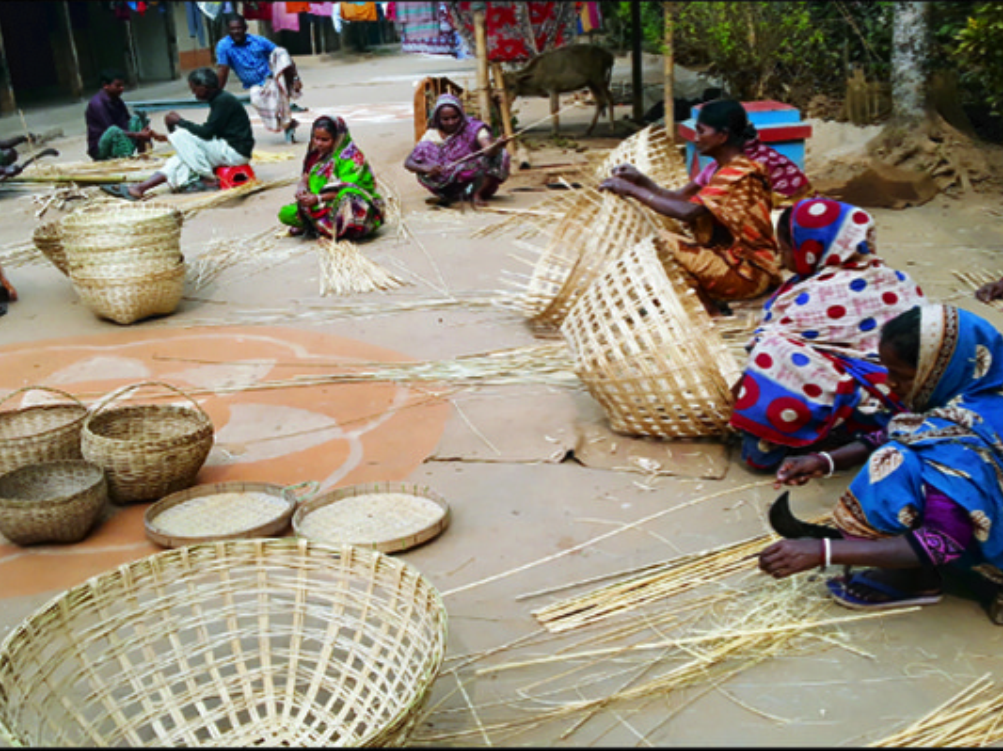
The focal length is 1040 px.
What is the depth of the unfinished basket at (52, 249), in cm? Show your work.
Endpoints: (54, 221), (66, 276)
Physical size ≈ 29.1 cm
Size in pixels = √((66 − 54)² + (276 − 221)²) = 56 px
Distance from the camera = focal length × physical size ÷ size in pixels = 1040 × 29.1 ÷ 56 = 540.4 cm
